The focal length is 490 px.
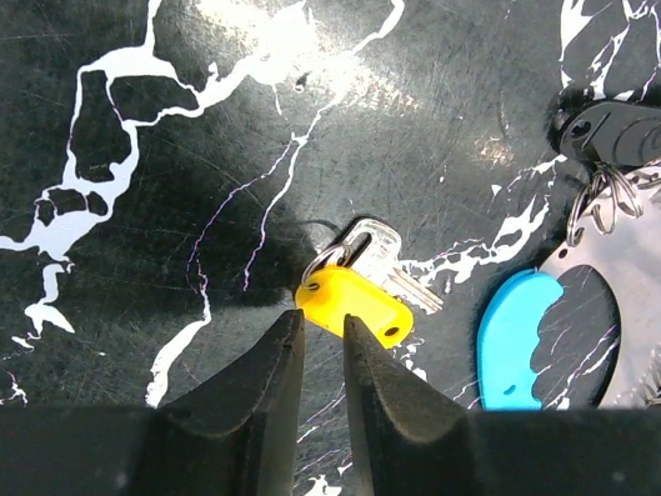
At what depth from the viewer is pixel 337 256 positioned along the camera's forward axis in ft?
0.50

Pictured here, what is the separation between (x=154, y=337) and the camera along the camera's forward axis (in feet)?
0.48

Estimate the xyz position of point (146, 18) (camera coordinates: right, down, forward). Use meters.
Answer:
(-0.040, -0.051, 0.108)

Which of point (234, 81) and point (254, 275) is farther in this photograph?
point (254, 275)

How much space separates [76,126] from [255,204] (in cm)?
4.8

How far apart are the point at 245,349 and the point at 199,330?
0.70 inches

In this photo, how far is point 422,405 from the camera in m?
0.08

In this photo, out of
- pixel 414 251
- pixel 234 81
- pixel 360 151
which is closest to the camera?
pixel 234 81

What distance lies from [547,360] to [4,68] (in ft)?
0.73

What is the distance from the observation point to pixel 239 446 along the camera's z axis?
0.142 feet

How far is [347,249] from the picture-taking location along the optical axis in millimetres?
152

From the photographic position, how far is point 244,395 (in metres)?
0.08

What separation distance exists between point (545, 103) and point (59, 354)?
165 millimetres

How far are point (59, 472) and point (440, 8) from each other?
0.13m

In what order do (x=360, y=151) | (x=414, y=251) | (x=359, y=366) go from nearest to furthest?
1. (x=359, y=366)
2. (x=360, y=151)
3. (x=414, y=251)

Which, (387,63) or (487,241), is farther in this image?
(487,241)

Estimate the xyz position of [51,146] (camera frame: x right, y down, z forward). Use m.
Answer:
(-0.065, -0.024, 0.114)

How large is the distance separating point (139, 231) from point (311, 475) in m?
0.13

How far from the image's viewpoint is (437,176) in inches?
6.06

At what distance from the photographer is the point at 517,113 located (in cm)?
15.3

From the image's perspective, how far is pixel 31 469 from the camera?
3.1 centimetres

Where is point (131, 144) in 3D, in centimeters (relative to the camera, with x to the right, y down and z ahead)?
(-4.8, -2.5, 11.9)

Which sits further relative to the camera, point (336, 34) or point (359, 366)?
point (336, 34)
